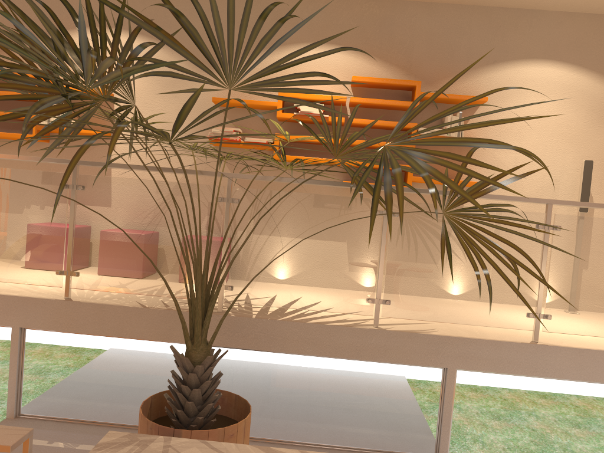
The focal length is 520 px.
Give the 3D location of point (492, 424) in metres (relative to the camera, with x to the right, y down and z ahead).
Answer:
(1.20, 1.25, 3.30)

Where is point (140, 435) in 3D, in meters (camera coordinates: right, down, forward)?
(-0.72, 0.94, 2.34)

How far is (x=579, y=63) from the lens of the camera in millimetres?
4567

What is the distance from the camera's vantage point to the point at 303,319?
3.36m

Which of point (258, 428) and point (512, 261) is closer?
point (512, 261)

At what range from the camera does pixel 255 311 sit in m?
3.48

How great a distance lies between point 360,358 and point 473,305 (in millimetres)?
783

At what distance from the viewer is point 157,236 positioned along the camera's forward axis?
131 inches

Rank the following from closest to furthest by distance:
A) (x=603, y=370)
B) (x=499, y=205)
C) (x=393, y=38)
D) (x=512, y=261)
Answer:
(x=512, y=261) < (x=499, y=205) < (x=603, y=370) < (x=393, y=38)

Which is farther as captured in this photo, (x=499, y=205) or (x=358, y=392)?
(x=358, y=392)

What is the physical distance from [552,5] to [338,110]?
6.57 ft

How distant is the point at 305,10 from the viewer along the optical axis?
15.2 ft

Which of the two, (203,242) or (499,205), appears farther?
(203,242)

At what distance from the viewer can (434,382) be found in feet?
10.8

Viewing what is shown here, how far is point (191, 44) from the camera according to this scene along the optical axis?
470cm

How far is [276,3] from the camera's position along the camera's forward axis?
1.86 m

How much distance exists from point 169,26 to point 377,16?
1861mm

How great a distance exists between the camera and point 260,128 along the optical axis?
15.4ft

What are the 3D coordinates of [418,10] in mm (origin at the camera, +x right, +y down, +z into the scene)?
(1025, -1897, 4602)

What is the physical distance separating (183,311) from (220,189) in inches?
31.8

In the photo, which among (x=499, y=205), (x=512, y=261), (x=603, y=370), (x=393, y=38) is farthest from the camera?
(x=393, y=38)

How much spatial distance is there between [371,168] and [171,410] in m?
1.94

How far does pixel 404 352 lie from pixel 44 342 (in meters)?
2.32
